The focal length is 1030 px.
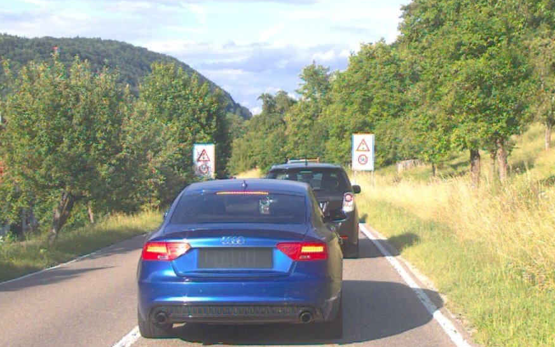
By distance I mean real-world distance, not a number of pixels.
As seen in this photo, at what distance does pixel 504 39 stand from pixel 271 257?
24.7 meters

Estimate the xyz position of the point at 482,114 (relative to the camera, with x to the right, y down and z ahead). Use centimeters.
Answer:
(645, -176, 3189)

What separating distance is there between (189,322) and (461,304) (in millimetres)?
4273

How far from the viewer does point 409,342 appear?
356 inches

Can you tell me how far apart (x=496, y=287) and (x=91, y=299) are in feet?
15.8

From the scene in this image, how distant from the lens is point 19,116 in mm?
37247

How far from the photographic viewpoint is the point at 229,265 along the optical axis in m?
8.46

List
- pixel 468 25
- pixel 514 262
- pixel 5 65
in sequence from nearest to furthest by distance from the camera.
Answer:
pixel 514 262
pixel 468 25
pixel 5 65

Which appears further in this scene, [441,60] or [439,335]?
[441,60]

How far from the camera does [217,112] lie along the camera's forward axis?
6883 cm

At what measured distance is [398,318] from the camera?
413 inches

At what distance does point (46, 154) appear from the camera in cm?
3619

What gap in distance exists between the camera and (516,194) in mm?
20898

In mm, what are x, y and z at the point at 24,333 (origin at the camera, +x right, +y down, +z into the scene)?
(-2357, 1428, 9763)

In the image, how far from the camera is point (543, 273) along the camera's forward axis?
11.9 meters

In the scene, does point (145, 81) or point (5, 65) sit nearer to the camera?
point (5, 65)

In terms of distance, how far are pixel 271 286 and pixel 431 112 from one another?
29938 millimetres

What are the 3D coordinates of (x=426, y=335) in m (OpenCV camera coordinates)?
(1.37, 1.42, 9.40)

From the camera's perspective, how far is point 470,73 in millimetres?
30698

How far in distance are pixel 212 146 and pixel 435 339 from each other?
5367 centimetres

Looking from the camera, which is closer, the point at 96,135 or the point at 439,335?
the point at 439,335

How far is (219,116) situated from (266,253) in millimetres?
61048

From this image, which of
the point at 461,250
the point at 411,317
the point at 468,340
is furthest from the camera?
the point at 461,250
